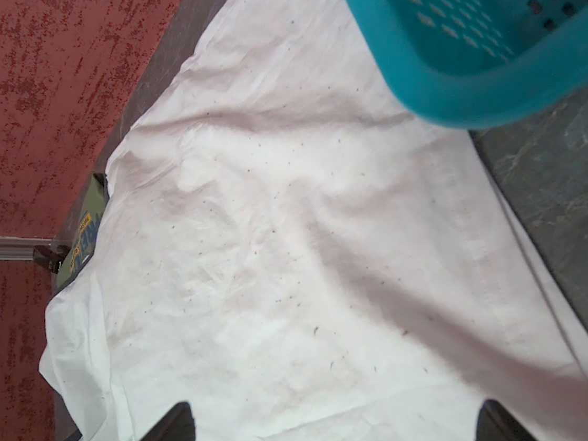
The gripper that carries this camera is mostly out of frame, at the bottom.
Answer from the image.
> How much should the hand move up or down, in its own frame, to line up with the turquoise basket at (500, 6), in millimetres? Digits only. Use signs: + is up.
98
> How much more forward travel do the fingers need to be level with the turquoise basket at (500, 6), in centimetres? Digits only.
15
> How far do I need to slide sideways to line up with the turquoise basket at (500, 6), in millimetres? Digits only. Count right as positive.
92
